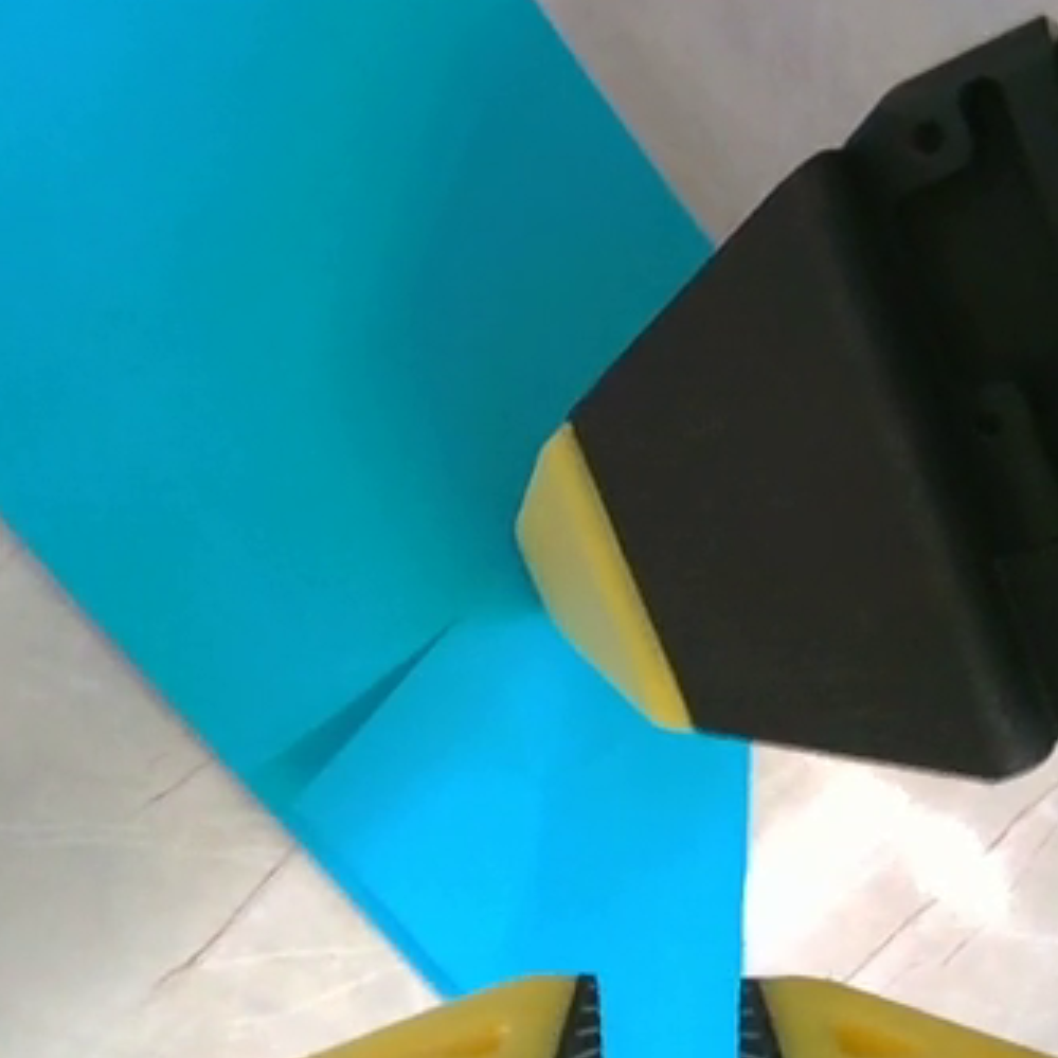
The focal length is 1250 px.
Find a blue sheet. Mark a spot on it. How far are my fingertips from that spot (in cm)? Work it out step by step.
Where the fingertips would meet: at (669, 1038), depth ≈ 9.3 cm
Blue sheet: at (208, 189), depth ≈ 15.5 cm
Ahead = object depth - fingertip depth = 15.5 - 9.3 = 6.2 cm
Right of the fingertips ≈ -5.7 cm
Down from the fingertips ≈ -8.2 cm
Straight-line distance = √(ahead² + right² + down²) = √(6.2² + (-5.7)² + (-8.2)²) = 11.8 cm
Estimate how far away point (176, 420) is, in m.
0.153
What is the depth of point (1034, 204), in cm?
10.9
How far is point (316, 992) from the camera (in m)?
0.156
